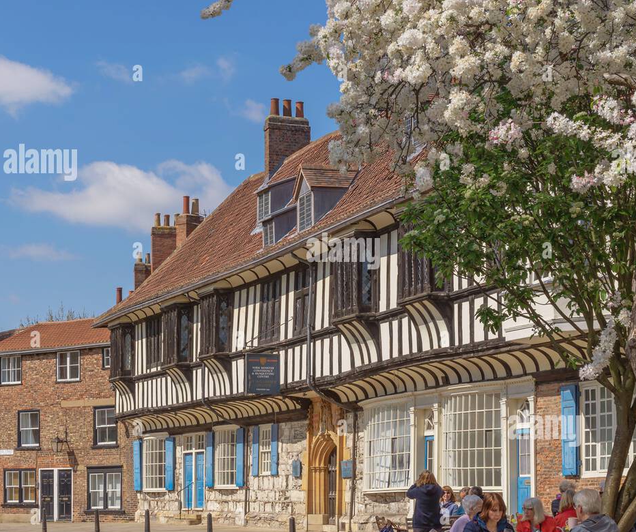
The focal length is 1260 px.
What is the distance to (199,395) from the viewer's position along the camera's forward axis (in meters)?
33.9

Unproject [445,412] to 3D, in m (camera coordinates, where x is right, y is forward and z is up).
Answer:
(2.44, 23.97, -2.79)

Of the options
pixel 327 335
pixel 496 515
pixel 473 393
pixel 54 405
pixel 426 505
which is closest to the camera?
pixel 496 515

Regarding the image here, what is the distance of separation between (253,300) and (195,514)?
867 centimetres

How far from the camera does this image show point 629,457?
61.4 ft

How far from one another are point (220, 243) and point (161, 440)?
24.3 feet

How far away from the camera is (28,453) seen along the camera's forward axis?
4613 cm

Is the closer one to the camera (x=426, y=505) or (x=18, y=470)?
(x=426, y=505)

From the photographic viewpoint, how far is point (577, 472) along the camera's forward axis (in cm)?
1975

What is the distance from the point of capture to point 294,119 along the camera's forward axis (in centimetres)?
3564

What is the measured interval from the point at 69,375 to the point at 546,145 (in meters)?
36.8

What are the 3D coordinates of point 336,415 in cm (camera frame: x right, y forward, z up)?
(43, 2866, -340)

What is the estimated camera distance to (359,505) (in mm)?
27466

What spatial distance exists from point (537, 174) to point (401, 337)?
12130mm

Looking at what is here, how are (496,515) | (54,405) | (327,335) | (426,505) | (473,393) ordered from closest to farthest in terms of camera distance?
(496,515)
(426,505)
(473,393)
(327,335)
(54,405)

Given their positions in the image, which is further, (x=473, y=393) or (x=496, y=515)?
(x=473, y=393)

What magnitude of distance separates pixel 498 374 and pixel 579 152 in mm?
11095

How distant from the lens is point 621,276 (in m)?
12.4

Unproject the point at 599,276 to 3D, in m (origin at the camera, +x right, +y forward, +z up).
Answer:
(2.93, 13.04, -0.11)

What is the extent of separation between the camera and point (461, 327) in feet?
71.1

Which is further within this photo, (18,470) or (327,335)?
(18,470)

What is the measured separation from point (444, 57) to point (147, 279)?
105 ft

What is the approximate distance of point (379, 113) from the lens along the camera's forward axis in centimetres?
1232
